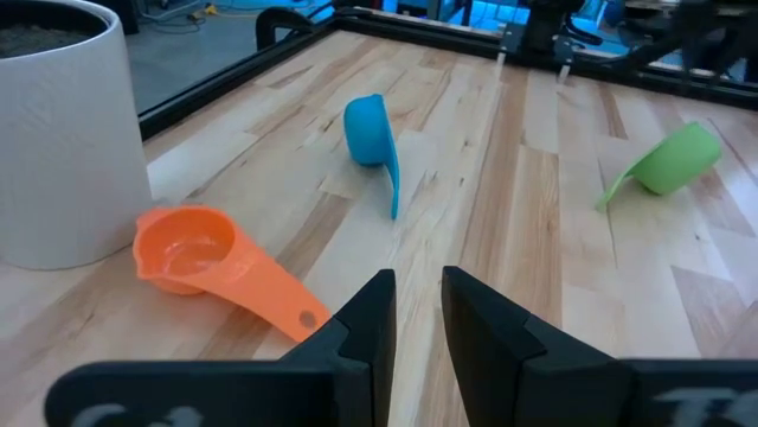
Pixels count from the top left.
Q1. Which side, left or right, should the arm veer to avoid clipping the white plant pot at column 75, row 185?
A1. right

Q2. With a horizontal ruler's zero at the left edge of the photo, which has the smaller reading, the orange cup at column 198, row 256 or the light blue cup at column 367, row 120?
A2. the orange cup

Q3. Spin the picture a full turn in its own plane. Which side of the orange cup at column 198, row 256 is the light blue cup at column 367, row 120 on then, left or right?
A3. right

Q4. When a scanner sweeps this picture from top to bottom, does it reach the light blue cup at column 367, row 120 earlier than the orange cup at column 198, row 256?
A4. yes

